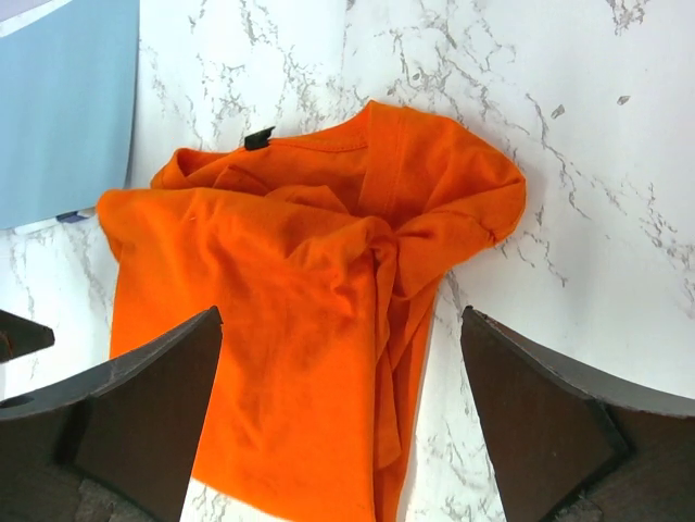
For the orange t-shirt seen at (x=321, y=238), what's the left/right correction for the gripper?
Left 0.009 m
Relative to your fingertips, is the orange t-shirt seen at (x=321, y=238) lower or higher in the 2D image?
Higher
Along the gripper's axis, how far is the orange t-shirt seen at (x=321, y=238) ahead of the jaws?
0.058 m
